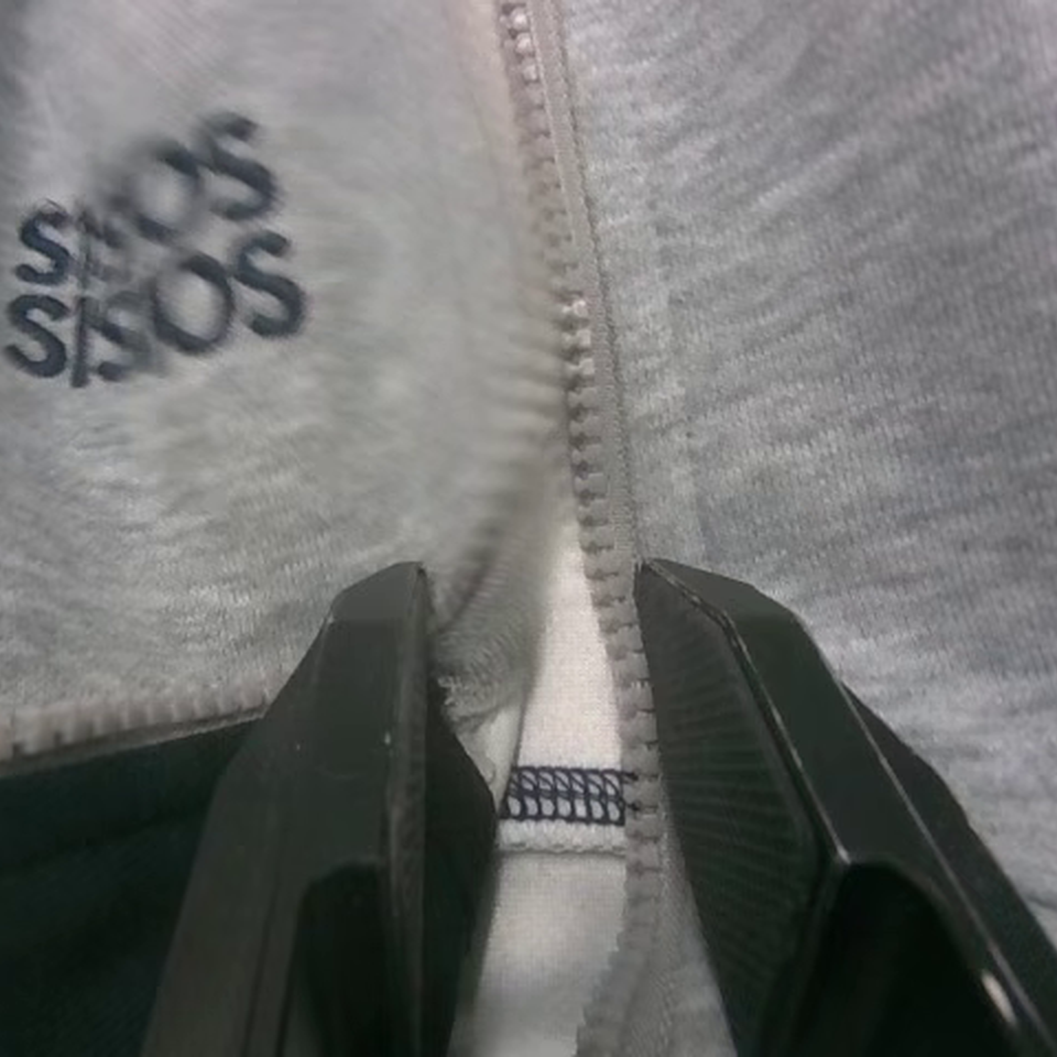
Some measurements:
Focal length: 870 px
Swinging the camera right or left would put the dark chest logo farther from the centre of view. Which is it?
right
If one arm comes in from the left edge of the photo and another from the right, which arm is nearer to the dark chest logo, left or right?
left
